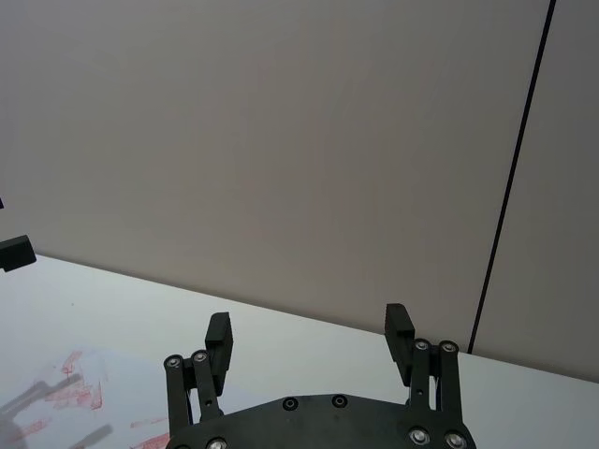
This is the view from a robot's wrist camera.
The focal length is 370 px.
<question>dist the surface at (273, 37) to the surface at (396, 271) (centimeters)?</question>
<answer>28.1 centimeters</answer>
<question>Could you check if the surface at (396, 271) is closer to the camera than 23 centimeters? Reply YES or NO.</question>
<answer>NO</answer>
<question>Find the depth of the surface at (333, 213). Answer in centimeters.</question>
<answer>41.9 centimeters</answer>
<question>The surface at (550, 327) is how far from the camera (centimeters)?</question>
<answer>37.9 centimeters</answer>
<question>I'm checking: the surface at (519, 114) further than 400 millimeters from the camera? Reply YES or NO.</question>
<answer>NO</answer>
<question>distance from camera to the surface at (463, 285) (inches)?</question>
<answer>15.6 inches</answer>
